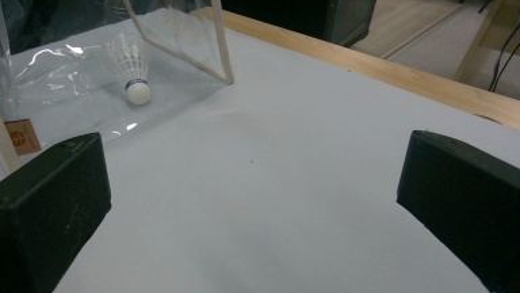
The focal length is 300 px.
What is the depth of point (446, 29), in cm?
213.7
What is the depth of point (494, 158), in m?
0.072
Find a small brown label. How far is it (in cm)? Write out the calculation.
Location: (22, 136)
Endpoints: (17, 121), (30, 153)
Apparent span = √((30 − 17)² + (153 − 121)²) = 35 px
Physical span ≈ 2.8 cm
Distance = focal length × physical span ÷ apparent span = 300 × 2.8 ÷ 35 = 24.0 cm
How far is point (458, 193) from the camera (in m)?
0.072
